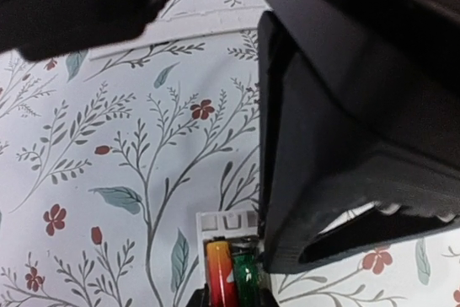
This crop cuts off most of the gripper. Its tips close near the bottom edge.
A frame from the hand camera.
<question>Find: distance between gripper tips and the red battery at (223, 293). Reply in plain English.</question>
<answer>The gap from the gripper tips to the red battery at (223, 293) is around 0.2 inches.</answer>
